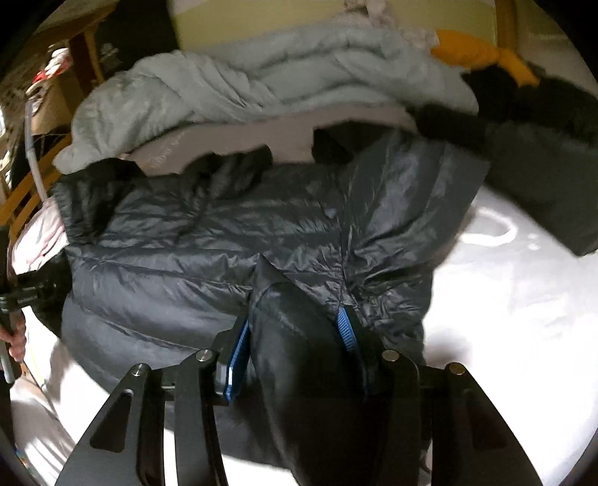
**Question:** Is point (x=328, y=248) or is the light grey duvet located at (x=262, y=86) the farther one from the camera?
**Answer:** the light grey duvet located at (x=262, y=86)

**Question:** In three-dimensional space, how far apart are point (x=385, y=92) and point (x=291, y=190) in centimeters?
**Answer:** 49.5 centimeters

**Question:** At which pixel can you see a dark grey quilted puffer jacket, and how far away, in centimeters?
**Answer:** (x=224, y=232), 25.7 centimeters

